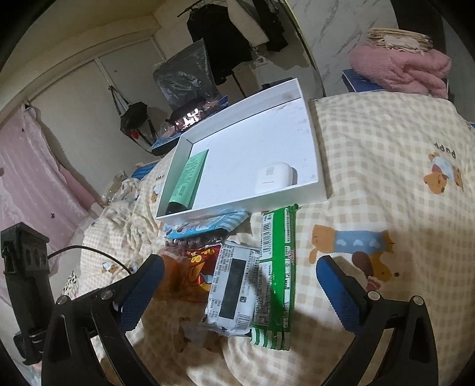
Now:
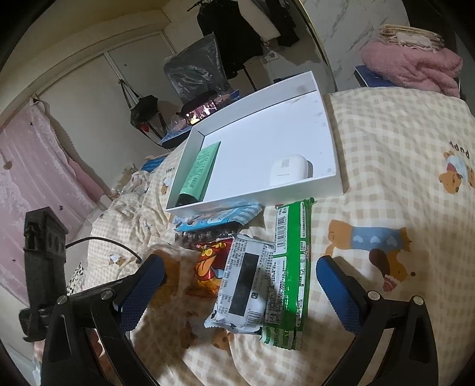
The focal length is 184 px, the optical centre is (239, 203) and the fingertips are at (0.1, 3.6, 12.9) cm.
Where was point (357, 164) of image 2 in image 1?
[340, 170]
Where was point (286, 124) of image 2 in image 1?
[271, 132]
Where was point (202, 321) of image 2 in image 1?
[194, 325]
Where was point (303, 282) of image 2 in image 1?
[288, 285]
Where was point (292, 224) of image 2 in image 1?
[277, 230]
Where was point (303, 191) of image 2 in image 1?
[287, 198]
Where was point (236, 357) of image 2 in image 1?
[229, 359]
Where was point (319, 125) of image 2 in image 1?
[303, 132]
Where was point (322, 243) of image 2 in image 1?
[306, 247]
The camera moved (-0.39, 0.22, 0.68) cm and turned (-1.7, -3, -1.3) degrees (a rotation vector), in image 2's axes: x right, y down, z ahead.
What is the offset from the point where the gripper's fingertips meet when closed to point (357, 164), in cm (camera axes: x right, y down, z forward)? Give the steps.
Match in image 1: (340, 170)
Lens distortion: too large to triangulate
Depth by eye ≈ 13.9 cm
Right of the camera ≈ 10.8 cm
Down from the camera ≈ -3.5 cm
Offset = (right, down, depth) - fingertips = (10.8, -3.5, 13.9) - (0.1, 3.6, 12.9) = (10.7, -7.1, 1.0) cm
Is that point where the fingertips would close? no
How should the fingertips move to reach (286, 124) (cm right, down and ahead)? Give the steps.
Match in image 1: (271, 132)
Lens distortion: small
Corrected for the turn = (271, 132) rotated by (1.7, 3, 1.3) degrees = (283, 126)
Parallax in x = 283 - 286 = -3 px, too small to triangulate
Depth by eye ≈ 23.7 cm
Right of the camera ≈ 6.6 cm
Down from the camera ≈ -11.1 cm
Offset = (right, down, depth) - fingertips = (6.6, -11.1, 23.7) - (0.1, 3.6, 12.9) = (6.5, -14.7, 10.8) cm
Is that point where the fingertips would close? no
